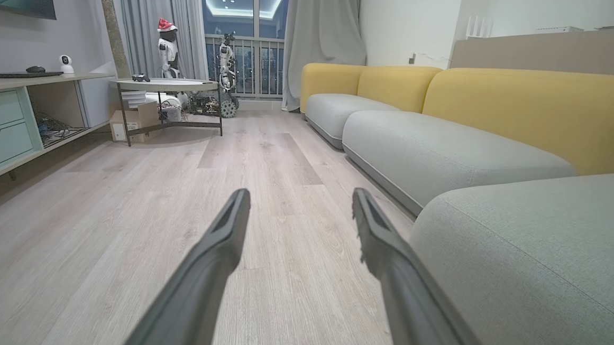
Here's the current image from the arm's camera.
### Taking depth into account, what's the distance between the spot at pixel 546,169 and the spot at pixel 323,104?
163.9cm

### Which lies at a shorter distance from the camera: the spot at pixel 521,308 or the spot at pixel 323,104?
the spot at pixel 521,308

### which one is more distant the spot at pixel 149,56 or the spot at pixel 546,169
the spot at pixel 149,56

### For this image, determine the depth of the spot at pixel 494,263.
46.3cm

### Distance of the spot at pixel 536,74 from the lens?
116.9cm

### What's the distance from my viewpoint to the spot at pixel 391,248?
7.8cm

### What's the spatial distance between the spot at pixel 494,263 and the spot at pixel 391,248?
51.7cm

